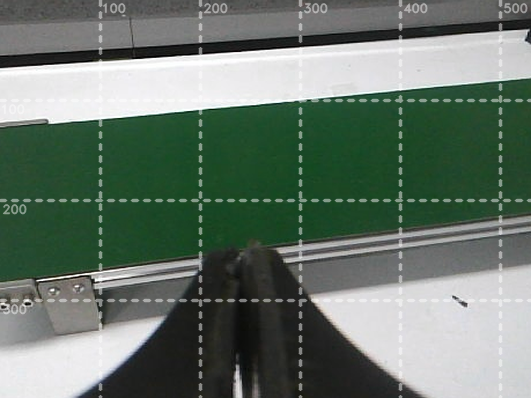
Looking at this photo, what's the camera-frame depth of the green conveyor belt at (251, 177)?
About 44.0cm.
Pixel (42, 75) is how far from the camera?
About 60.6cm.
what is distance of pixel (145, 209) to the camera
About 41.3cm.
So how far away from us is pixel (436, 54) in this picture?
About 67.5cm.
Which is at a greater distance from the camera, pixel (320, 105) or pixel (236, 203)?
Pixel (320, 105).
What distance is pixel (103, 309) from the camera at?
About 43.8cm.
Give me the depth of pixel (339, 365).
About 7.2cm.
